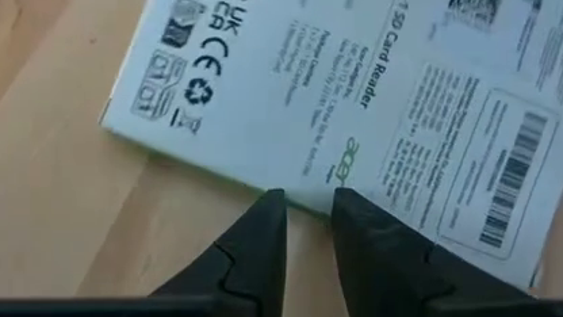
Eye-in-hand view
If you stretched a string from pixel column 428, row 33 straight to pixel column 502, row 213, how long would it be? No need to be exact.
The segment joining pixel column 428, row 33 and pixel column 502, row 213 has a length of 5 centimetres.
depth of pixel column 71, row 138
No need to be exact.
The z-distance from the camera to pixel column 71, row 138 is 11 centimetres.
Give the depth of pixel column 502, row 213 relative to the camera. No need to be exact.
From the lens, pixel column 502, row 213 is about 11 centimetres away.
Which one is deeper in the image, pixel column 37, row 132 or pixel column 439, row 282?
Of pixel column 439, row 282 and pixel column 37, row 132, the more distant from the viewpoint is pixel column 37, row 132.
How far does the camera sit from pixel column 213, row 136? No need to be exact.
The estimated depth of pixel column 213, row 136 from the camera is 10 centimetres.
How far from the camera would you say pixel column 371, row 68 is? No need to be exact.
The camera sees pixel column 371, row 68 at a depth of 11 centimetres.
